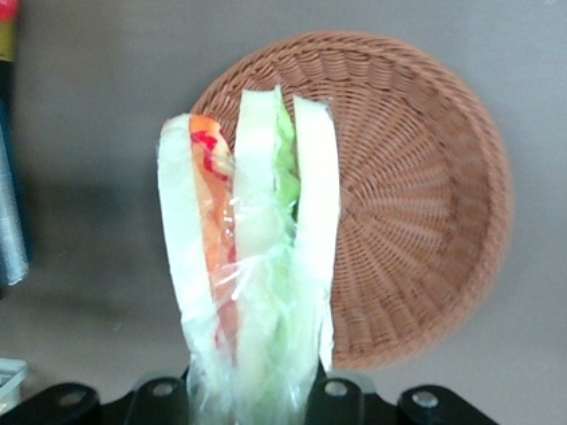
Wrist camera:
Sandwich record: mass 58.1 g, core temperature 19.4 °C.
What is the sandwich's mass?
The sandwich's mass is 58.1 g.

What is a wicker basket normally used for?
It is used for holding or serving things such as bread or fruit.

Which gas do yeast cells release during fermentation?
Carbon dioxide

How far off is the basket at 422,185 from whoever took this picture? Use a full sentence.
The image puts the basket at 422,185 at a depth of 468 millimeters.

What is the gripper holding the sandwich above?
A round wicker basket

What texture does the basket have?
It has a woven wicker texture.

